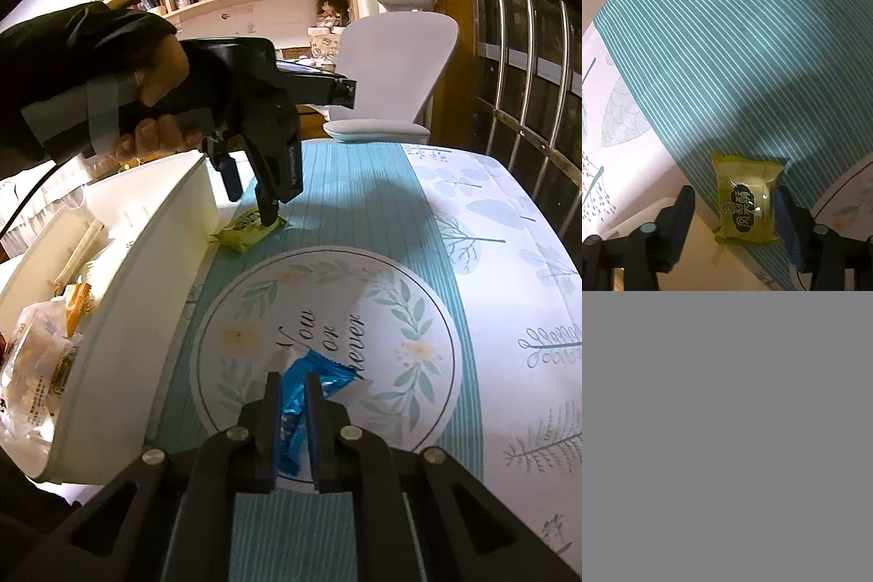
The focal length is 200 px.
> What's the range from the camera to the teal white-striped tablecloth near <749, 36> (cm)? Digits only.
11.8
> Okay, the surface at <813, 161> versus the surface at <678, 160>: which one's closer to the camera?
surface at <813, 161>
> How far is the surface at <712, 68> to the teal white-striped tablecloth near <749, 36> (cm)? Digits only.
3.5
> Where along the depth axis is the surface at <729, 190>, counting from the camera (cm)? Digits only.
13.0
